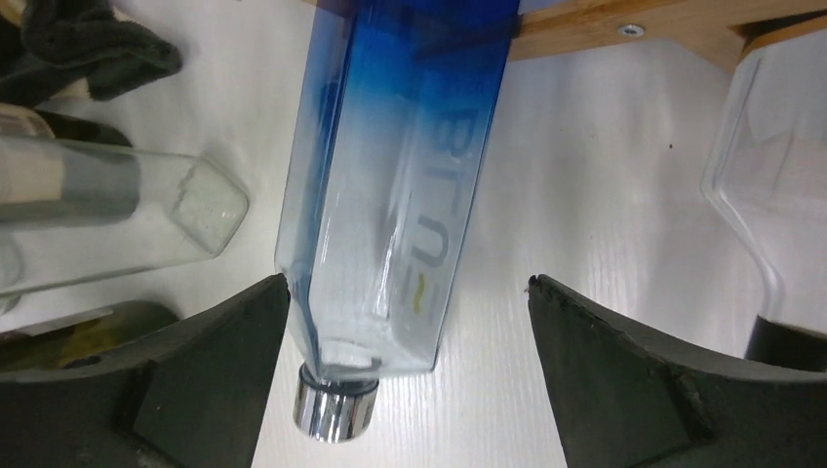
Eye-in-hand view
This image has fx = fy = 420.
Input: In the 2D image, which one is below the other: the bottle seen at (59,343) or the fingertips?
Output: the bottle seen at (59,343)
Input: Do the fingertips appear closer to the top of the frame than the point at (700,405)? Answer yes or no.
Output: yes
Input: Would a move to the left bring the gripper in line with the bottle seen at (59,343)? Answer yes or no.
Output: yes
